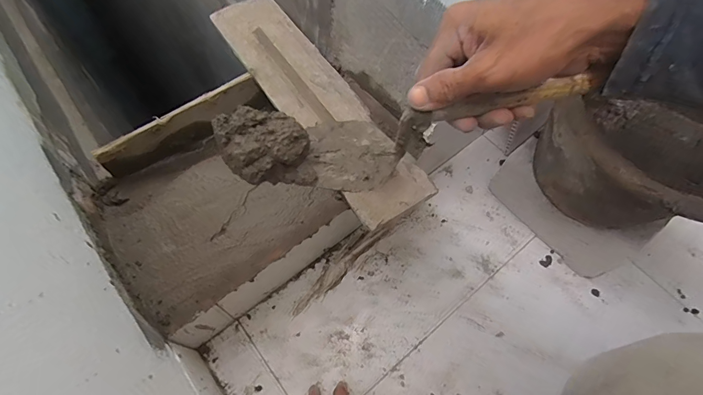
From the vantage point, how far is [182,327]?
423mm

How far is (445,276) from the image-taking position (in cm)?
55.7

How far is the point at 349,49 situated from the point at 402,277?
1.093 ft

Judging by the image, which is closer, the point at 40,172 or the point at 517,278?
the point at 40,172

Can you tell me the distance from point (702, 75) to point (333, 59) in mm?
462

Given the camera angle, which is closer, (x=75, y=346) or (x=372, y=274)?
(x=75, y=346)

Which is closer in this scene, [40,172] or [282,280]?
[40,172]

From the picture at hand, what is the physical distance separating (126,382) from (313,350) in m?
0.261

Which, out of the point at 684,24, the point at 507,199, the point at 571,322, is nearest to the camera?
the point at 684,24

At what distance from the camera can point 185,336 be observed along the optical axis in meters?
0.440

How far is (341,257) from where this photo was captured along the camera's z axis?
1.859ft

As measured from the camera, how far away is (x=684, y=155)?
440 mm

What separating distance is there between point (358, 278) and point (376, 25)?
13.16 inches

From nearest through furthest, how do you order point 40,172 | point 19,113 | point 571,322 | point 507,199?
point 40,172, point 19,113, point 571,322, point 507,199

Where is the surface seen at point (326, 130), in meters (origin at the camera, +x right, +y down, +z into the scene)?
(-0.022, -0.059, 0.339)

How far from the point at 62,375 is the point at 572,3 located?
0.362 m

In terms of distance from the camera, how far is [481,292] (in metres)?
0.550

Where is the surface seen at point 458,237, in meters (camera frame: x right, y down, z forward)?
(0.162, 0.061, 0.587)

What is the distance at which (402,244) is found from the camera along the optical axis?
0.577 meters

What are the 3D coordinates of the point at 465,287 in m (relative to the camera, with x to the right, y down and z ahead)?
(0.163, 0.129, 0.552)

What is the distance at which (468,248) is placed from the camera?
22.84 inches

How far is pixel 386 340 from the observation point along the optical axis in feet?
1.687

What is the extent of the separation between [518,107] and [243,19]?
1.640ft
